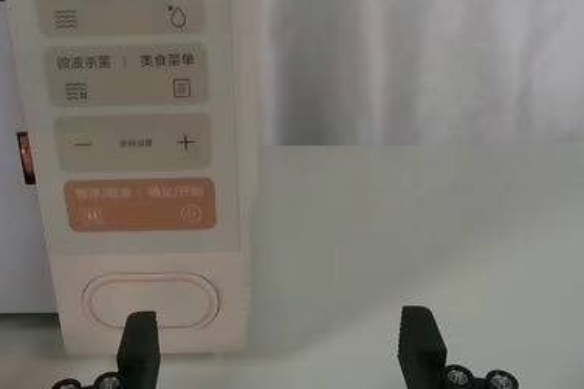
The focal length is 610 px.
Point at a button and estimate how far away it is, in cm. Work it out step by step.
Pixel: (183, 299)
Endpoints: (82, 298), (217, 301)
Size in the image = √((217 − 82)² + (301 − 298)²) = 135 px
True size ≈ 5.7 cm
Distance = focal length × true size ÷ size in the image = 610 × 5.7 ÷ 135 = 25.8 cm
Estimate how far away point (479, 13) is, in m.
0.547
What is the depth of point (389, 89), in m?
0.579
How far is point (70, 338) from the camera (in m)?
0.265
